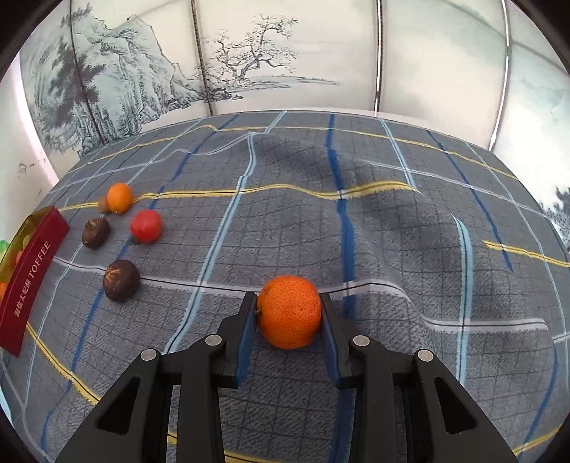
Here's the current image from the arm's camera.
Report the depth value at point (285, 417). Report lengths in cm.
8.8
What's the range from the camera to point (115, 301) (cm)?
13.8
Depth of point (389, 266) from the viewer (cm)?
13.7
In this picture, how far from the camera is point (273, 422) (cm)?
8.6
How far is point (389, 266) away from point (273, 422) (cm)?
12.1
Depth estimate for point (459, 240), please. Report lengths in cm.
12.2
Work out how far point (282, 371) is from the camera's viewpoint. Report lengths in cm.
10.6
